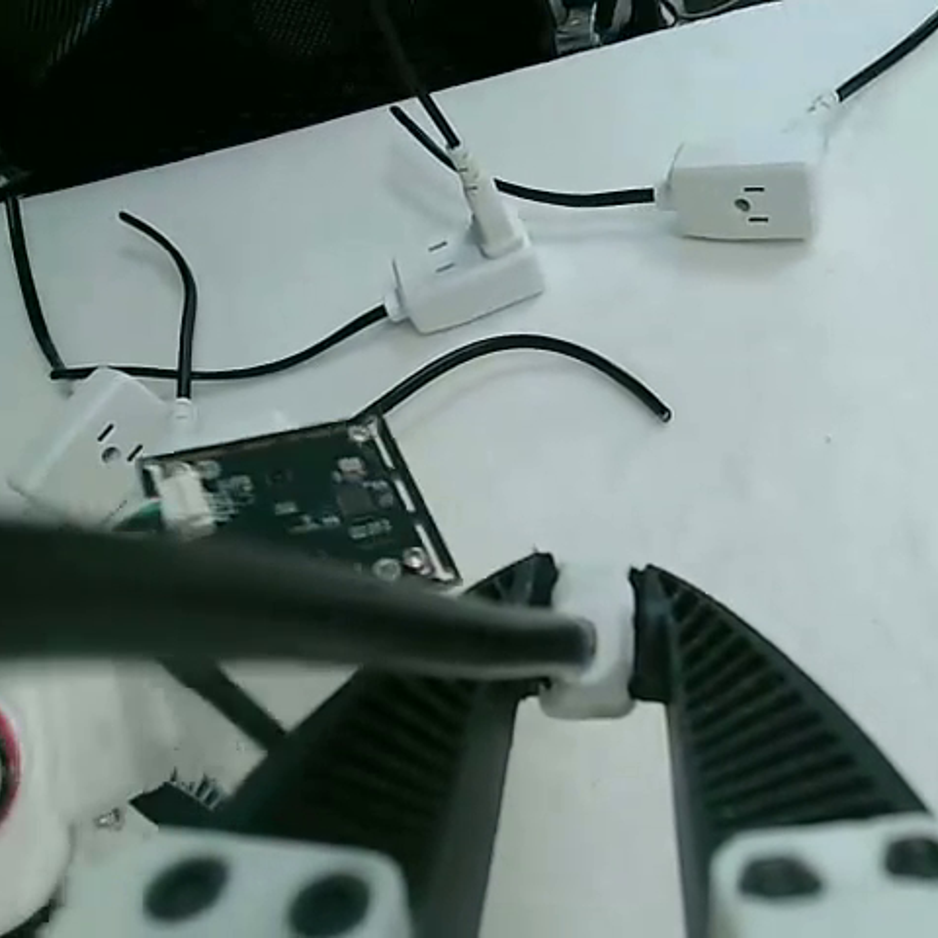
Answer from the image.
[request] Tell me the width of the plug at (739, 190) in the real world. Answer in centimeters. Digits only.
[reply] 2.9
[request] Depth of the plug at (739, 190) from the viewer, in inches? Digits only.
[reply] 10.5
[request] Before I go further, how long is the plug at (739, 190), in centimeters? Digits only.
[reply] 4.7
